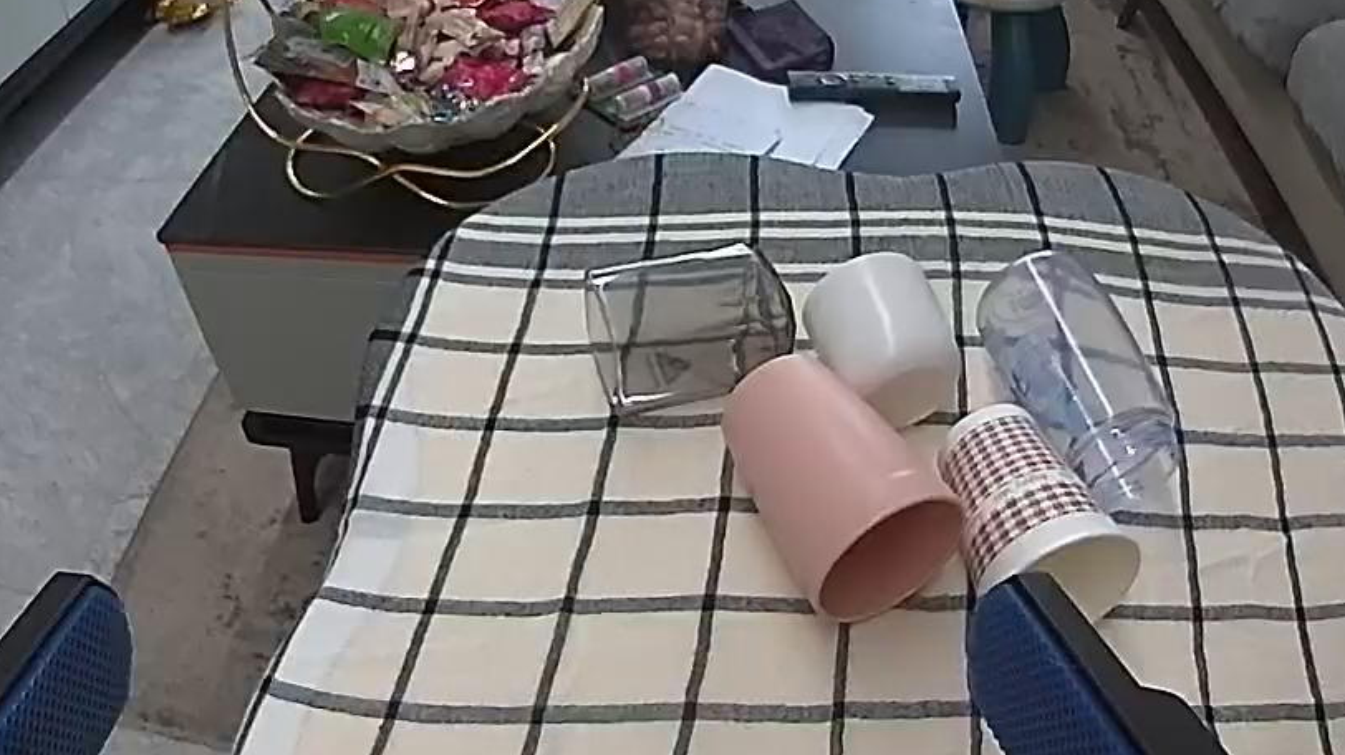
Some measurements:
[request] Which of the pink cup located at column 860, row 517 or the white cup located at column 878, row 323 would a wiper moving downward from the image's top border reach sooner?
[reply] the white cup
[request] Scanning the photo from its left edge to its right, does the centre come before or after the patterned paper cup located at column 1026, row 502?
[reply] before
